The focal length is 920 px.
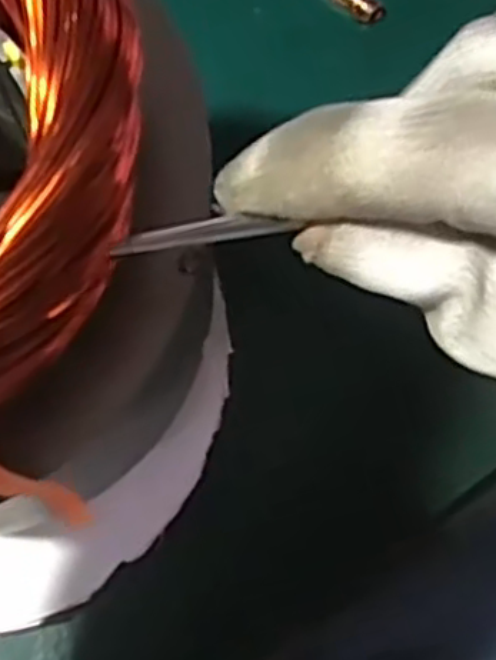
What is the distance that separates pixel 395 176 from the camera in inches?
5.87

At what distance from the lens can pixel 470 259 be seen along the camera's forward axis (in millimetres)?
166

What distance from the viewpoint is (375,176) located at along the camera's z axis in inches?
5.95

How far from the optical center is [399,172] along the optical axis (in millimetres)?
148

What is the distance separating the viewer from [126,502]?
325 mm

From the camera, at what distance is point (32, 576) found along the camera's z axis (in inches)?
12.46

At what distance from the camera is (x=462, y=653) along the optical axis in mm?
518

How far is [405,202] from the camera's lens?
0.151 metres

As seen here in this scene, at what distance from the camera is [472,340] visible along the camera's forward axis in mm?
170
